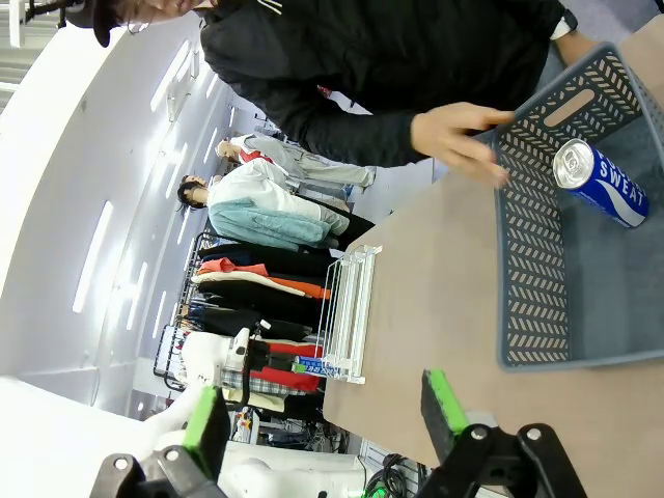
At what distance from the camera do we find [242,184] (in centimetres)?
196.0

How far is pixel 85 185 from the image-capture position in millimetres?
2639

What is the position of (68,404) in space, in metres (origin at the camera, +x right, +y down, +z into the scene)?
(-1.633, 0.915, 1.790)

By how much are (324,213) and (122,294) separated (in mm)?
2854

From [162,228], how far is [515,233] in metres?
4.791

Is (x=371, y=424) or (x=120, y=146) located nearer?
(x=371, y=424)

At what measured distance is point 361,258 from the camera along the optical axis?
119.4cm

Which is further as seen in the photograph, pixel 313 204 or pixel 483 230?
pixel 313 204

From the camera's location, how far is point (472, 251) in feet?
2.160

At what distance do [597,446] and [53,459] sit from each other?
6.316 ft

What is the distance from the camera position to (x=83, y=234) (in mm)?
2758

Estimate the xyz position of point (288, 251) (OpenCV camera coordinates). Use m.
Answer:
(-0.250, -0.027, 2.140)

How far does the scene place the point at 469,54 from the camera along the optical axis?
21.47 inches

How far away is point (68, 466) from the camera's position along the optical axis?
1.186 meters

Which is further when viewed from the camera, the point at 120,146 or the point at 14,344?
the point at 120,146

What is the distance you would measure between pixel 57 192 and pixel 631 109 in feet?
10.291

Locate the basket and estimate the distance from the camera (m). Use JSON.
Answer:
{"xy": [534, 270], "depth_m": 0.403}

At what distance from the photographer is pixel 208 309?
70.68 inches
